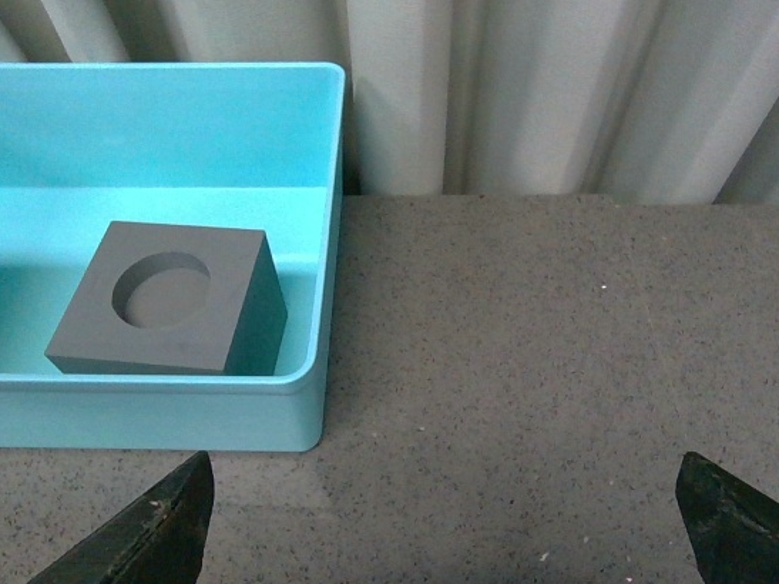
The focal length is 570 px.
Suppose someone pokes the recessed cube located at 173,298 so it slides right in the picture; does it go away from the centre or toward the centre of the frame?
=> toward the centre
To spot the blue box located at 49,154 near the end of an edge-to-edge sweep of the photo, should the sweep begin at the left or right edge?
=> right
